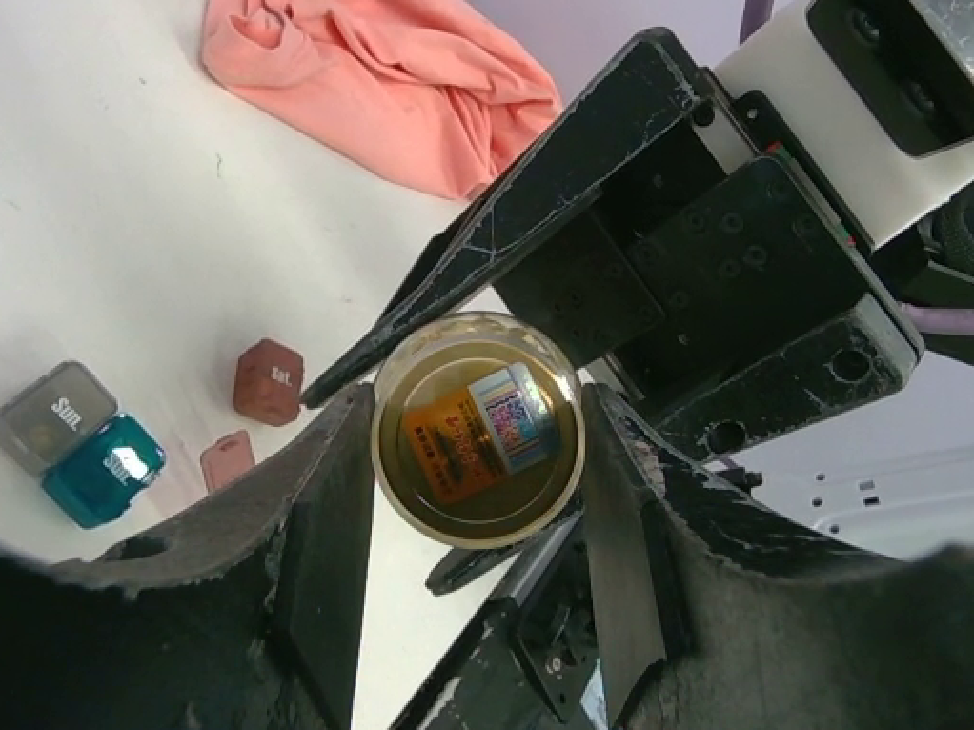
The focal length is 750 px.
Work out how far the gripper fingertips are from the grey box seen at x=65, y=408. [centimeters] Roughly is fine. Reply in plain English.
The separation between the fingertips and the grey box seen at x=65, y=408 measures 21 centimeters.

